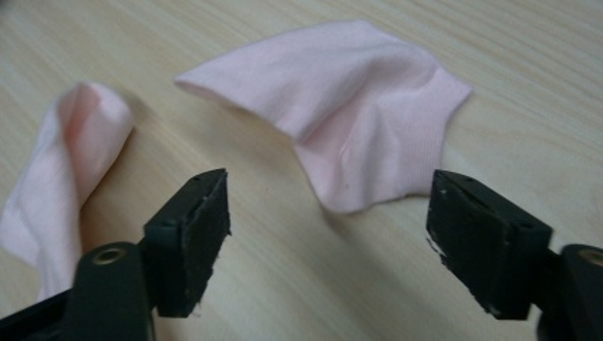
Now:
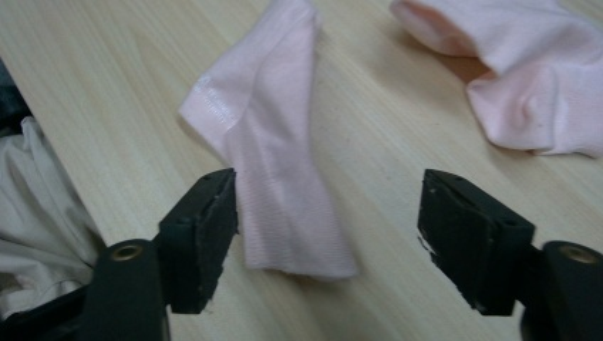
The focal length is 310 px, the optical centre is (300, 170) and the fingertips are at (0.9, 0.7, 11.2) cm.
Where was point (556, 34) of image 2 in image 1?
[360, 74]
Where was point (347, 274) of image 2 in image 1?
out of view
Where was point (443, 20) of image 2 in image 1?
[218, 96]
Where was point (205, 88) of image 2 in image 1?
[13, 211]
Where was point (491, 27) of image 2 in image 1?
[273, 91]
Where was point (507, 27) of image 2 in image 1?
[293, 86]
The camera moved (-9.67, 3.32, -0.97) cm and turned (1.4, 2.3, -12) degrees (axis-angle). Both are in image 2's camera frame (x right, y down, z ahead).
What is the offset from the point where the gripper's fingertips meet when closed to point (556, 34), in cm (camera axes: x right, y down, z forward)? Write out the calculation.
Same point in image 1: (360, 74)
Lens distortion: small
Without the rotation = (360, 74) rotated by (-1.4, -2.3, 12) degrees = (364, 96)
Disparity in x = 364 - 556 = -192 px
Pixels from centre = 364 - 300 = 64 px
Depth = (focal length · move right - pixels from centre · move ahead) / disparity = (310 · (-9.67) - 64 · (-0.97)) / (-192) = (-2997.7 - (-62.08)) / (-192) = -2935.62 / (-192) = 15.3 cm
Right of the camera = (x - centre x) · depth / focal length = (556 - 300) · 15.3 / 310 = 12.6 cm
Down from the camera = (y - centre y) · depth / focal length = (34 - 170) · 15.3 / 310 = -6.7 cm
From the fingertips = (right, down, depth) - fingertips = (12.6, -6.7, 15.3) - (0.9, 0.7, 11.2) = (11.7, -7.4, 4.1) cm
Is that point where the fingertips would close? no
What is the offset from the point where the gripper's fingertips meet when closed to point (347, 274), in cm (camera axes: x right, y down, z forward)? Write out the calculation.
Same point in image 1: out of view, so can't triangulate
Depth by eye ≈ 13.1 cm
Right of the camera = (x - centre x) · depth / focal length = (347 - 300) · 13.1 / 310 = 2.0 cm
Down from the camera = (y - centre y) · depth / focal length = (274 - 170) · 13.1 / 310 = 4.4 cm
From the fingertips = (right, down, depth) - fingertips = (2.0, 4.4, 13.1) - (0.9, 0.7, 11.2) = (1.1, 3.7, 1.9) cm
Is that point where the fingertips would close? no
